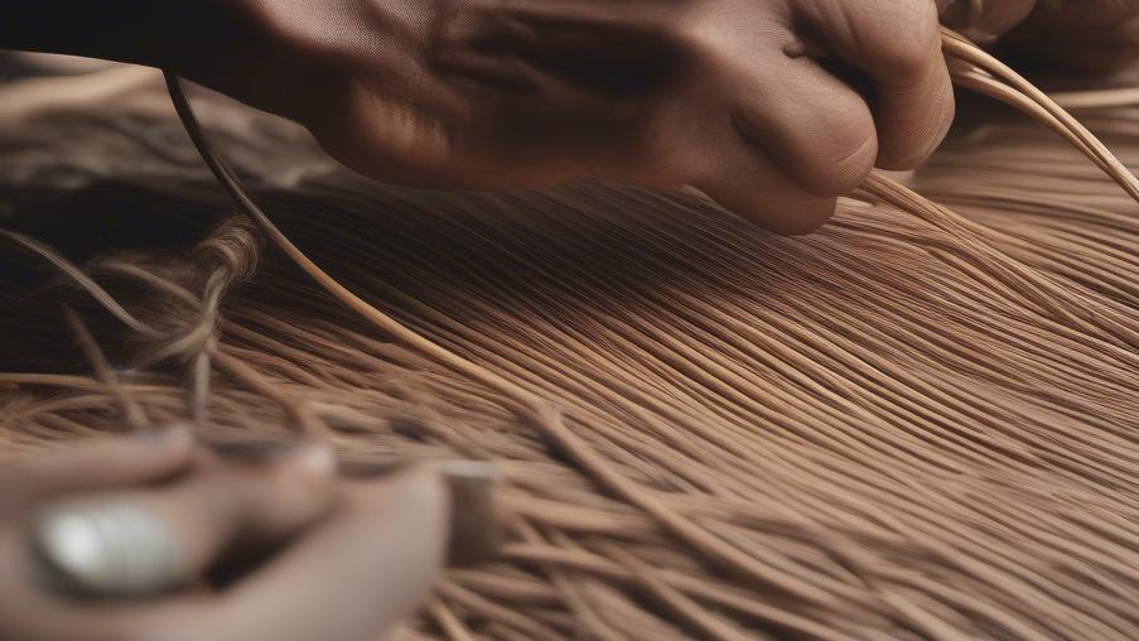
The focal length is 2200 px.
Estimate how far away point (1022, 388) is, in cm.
38.3
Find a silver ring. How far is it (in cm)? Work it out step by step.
Pixel: (107, 549)
Edges: (32, 538), (182, 562)
Size in pixels = √((182 - 32)² + (562 - 538)²) = 152 px
True size ≈ 2.0 cm
Distance from the camera = focal length · true size / size in pixels = 2200 · 2.0 / 152 = 28.9 cm
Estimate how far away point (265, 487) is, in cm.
30.5
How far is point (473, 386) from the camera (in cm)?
37.9
